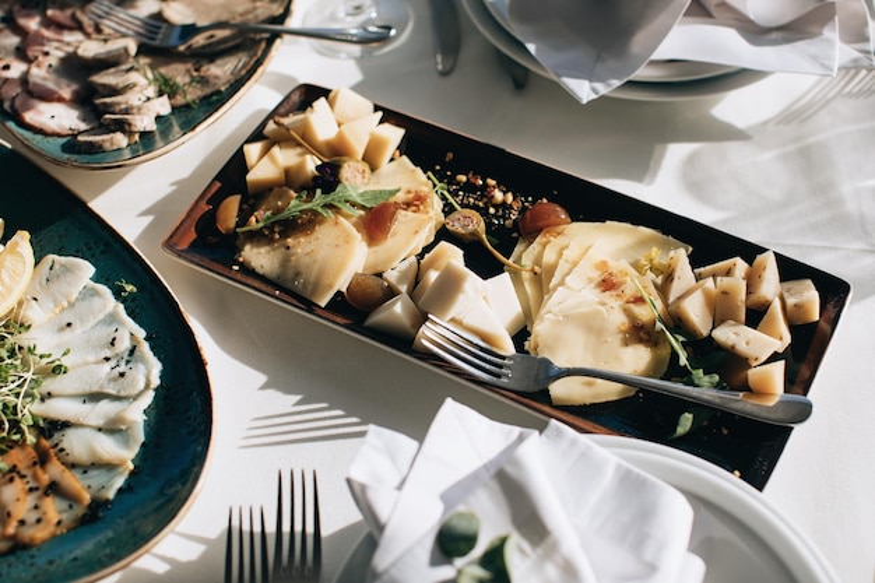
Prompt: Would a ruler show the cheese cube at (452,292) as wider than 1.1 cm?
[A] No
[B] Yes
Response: [B]

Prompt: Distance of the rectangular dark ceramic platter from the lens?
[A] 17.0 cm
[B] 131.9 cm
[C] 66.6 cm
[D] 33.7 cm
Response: [C]

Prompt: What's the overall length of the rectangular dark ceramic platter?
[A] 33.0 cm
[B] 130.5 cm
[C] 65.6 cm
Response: [A]

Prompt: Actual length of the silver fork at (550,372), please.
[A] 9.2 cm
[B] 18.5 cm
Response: [B]

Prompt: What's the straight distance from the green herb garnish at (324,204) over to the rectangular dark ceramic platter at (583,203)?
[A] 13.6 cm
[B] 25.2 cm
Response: [A]

